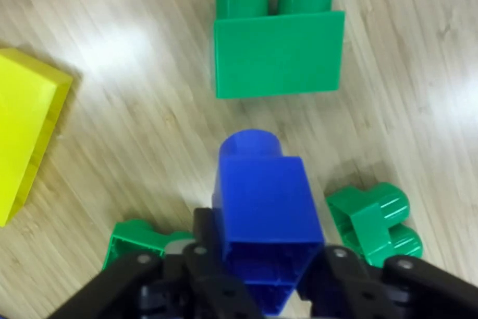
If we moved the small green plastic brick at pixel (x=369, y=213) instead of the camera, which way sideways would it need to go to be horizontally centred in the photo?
Left
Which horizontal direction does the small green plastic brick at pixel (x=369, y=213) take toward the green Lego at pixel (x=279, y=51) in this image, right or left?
Left
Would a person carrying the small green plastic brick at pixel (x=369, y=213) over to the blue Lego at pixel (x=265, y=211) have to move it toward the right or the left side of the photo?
Left
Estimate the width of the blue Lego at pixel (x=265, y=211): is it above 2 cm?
Yep
